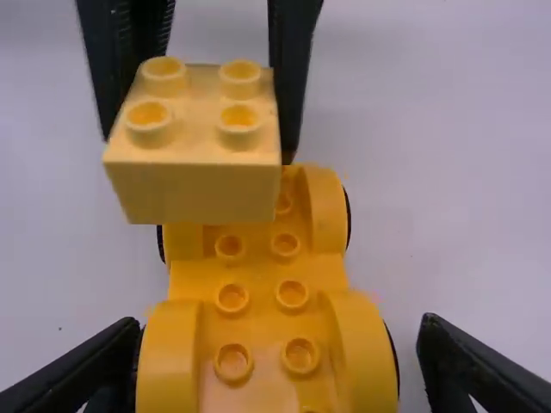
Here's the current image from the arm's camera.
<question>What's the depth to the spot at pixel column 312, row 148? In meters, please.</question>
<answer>Estimated at 0.169 m.</answer>
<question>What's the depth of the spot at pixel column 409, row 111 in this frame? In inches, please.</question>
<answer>Somewhere near 7.7 in.</answer>
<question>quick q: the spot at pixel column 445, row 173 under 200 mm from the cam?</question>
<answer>Yes</answer>
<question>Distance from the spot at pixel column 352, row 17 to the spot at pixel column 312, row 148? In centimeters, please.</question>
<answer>My estimate is 18.1 cm.</answer>
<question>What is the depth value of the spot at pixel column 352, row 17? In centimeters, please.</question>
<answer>Its depth is about 28.4 cm.</answer>
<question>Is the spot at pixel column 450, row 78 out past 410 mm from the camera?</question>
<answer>No</answer>
